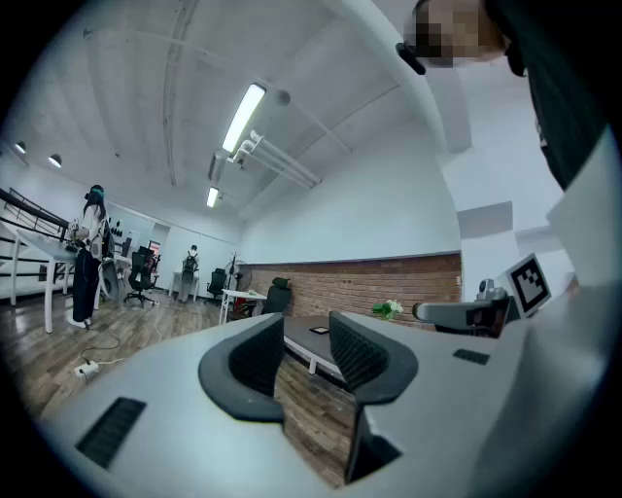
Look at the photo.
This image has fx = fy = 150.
From the lens, the spot at (395,225) is about 125cm away.
From the lens, the spot at (206,136) is about 209cm away.
From the lens, the spot at (251,337) is about 7cm away.
From the lens, the spot at (383,298) is about 126cm away.
From the lens, the spot at (389,341) is about 7cm away.
From the lens, the spot at (203,312) is about 297cm away.
